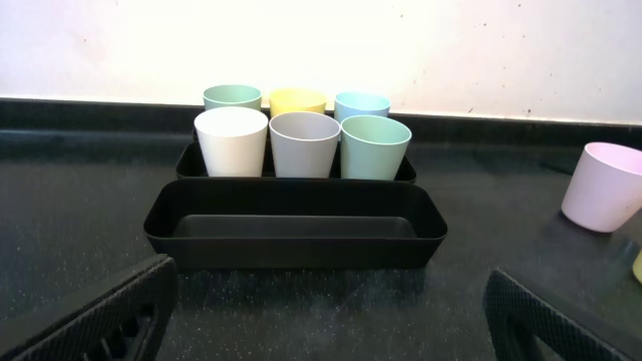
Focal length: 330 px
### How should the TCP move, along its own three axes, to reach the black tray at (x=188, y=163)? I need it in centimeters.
Left: 16.5 cm, then down: 7.7 cm, then forward: 26.7 cm

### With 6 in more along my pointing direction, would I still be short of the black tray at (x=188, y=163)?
Yes

